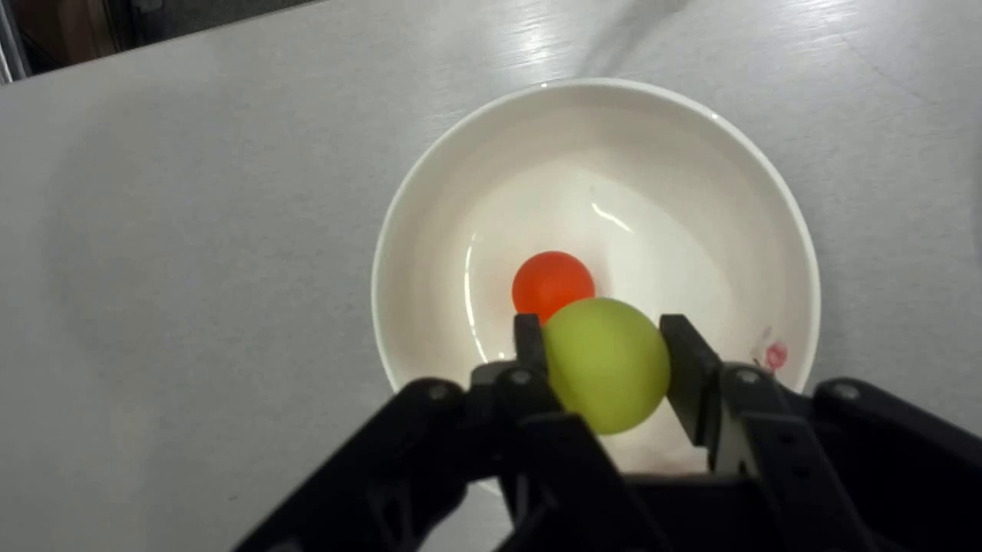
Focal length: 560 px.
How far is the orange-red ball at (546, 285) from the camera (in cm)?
26.9
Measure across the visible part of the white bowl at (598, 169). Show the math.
Real size ≈ 16.6 cm
Edge pixels: (381, 233), (809, 234)
Apparent size = sqrt((809 - 381)^2 + (234 - 233)^2) = 428 px
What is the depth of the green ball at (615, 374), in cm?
15.8
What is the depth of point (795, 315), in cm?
21.4
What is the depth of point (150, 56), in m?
0.352
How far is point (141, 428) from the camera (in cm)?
37.3
